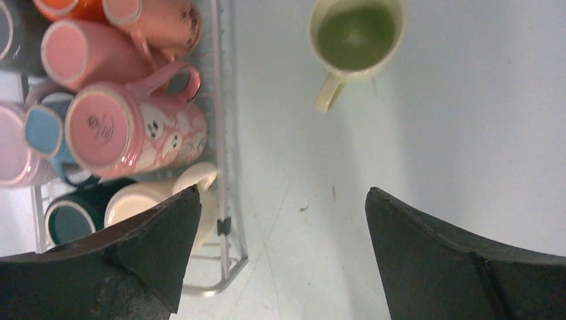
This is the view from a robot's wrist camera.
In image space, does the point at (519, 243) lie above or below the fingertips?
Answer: Below.
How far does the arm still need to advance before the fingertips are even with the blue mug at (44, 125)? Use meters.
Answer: ~0.13 meters.
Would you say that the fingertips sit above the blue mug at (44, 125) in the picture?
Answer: No.
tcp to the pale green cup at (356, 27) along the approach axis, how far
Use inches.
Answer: ~10 inches.
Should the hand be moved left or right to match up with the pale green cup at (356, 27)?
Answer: Right.
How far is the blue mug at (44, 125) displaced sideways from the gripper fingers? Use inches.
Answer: 9 inches left.
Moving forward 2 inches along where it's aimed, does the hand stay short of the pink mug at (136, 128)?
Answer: Yes.
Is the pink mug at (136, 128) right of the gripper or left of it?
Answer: Left.
